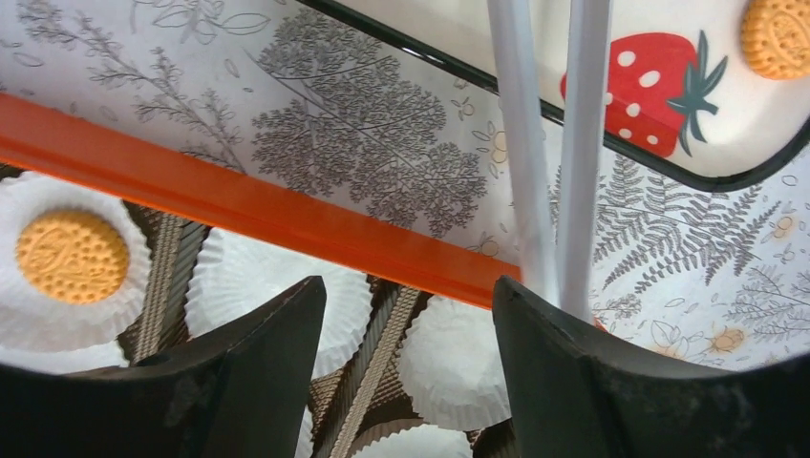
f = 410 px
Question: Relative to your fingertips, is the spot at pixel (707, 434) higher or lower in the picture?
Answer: Lower.

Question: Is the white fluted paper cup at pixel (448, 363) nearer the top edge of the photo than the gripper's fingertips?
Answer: No.

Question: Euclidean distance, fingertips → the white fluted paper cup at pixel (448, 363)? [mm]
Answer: 120 mm.

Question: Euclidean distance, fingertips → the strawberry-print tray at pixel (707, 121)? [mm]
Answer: 184 mm.

